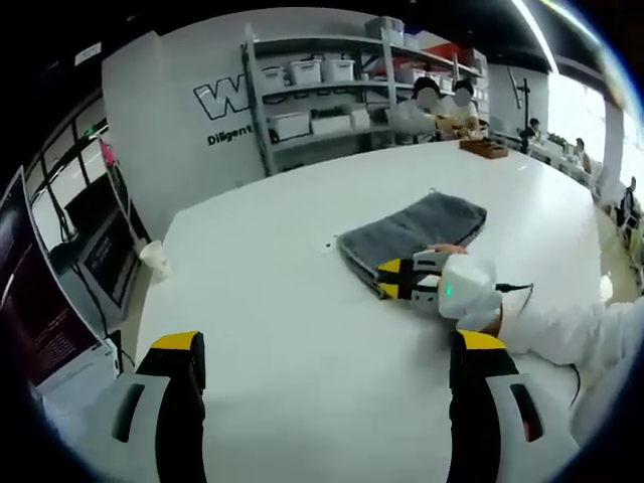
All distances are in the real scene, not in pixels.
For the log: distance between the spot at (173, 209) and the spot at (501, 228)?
They're about 2.95 metres apart.
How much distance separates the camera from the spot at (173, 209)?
I'd say 2.14 metres.
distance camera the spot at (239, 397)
Maybe 0.23 metres.
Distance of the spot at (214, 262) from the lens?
0.49 metres, roughly.
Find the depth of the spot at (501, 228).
Somewhere near 0.44 metres.
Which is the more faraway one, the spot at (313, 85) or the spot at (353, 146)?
That would be the spot at (353, 146).
